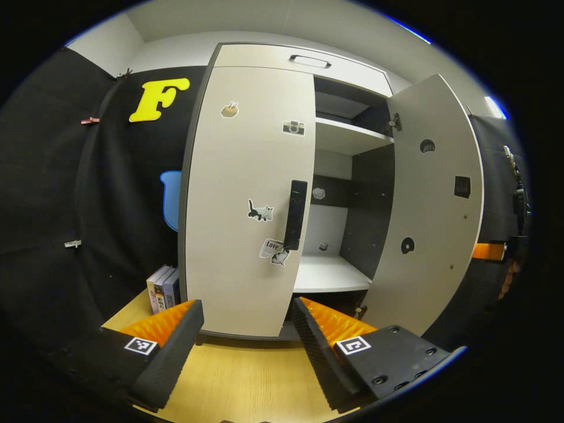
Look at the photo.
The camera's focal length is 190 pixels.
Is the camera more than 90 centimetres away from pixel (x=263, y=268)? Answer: no
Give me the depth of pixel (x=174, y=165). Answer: 66.8 centimetres
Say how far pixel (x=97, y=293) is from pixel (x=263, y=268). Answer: 106.1 centimetres
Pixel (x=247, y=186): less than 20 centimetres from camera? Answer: no
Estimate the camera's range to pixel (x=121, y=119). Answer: 55.5 centimetres
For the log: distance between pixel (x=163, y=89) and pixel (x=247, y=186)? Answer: 82.0 centimetres
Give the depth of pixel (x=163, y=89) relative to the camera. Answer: 59.0 centimetres
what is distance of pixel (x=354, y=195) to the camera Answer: 65.7 centimetres
